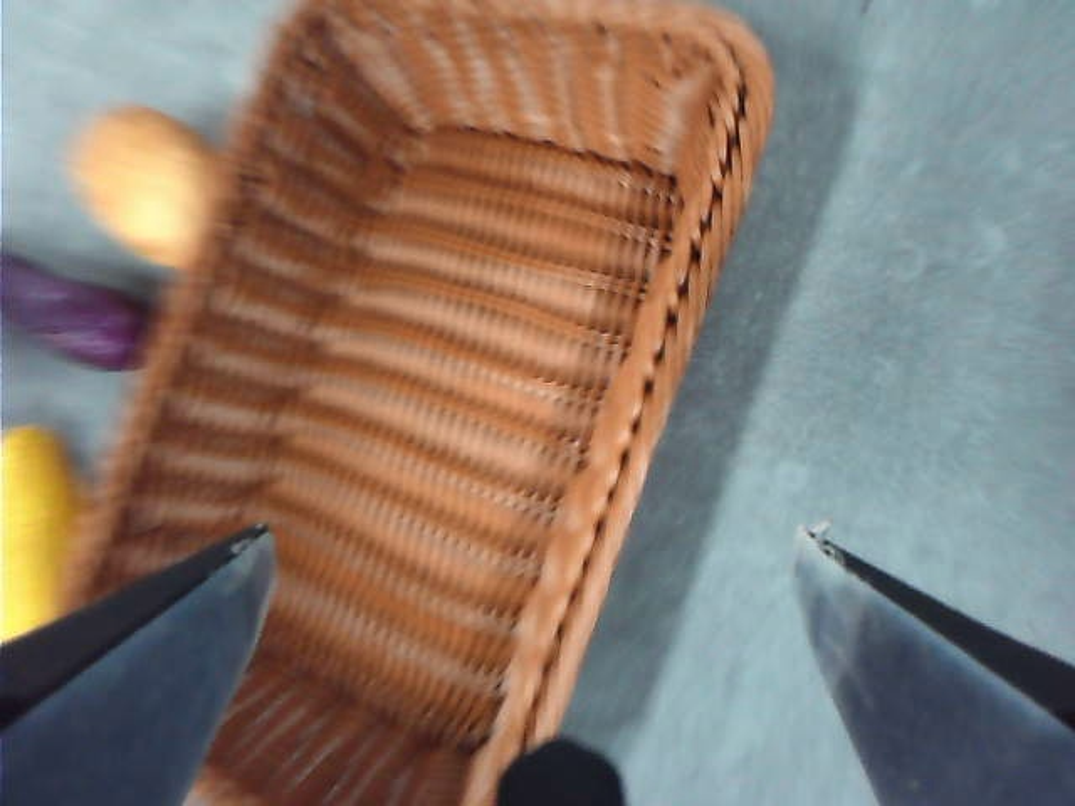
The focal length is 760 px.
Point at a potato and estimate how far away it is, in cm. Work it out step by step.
Position in the image: (143, 183)
Edge pixels: (112, 237), (180, 123)
Size in the image = sqrt((180 - 112)^2 + (237 - 123)^2) = 133 px
Actual size ≈ 5.6 cm
Depth = focal length * actual size / size in the image = 760 * 5.6 / 133 = 32.0 cm
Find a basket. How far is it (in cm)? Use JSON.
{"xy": [456, 405], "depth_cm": 30.2}
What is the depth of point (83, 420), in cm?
36.5
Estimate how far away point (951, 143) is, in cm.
25.9
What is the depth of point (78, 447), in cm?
36.3
